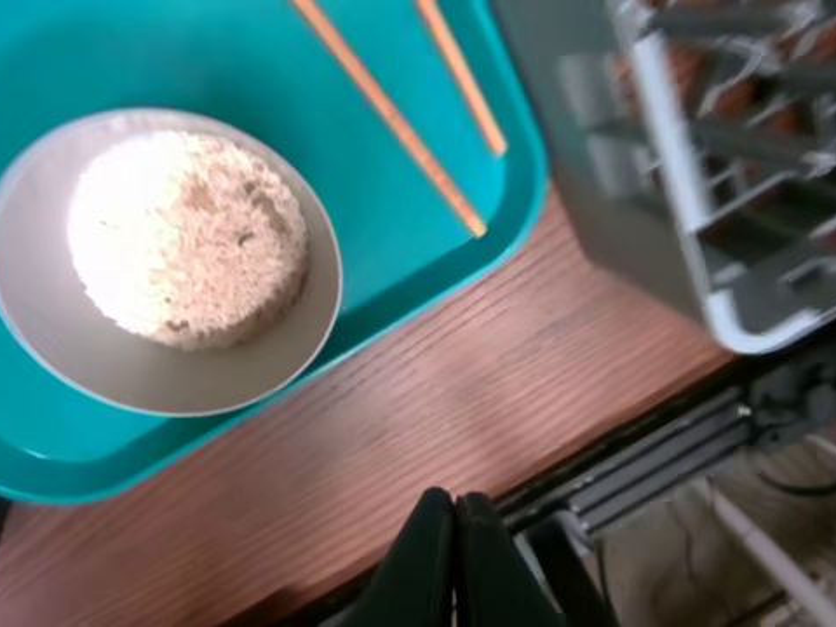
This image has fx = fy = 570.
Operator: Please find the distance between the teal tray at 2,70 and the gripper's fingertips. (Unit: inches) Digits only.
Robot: 9.3
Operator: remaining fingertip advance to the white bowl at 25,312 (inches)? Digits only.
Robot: 4.4
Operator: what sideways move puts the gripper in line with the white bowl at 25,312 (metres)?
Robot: left: 0.155
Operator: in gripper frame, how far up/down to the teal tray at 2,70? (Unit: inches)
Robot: up: 2.5
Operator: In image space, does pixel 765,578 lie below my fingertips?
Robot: yes
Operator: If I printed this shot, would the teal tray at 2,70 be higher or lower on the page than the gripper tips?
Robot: higher
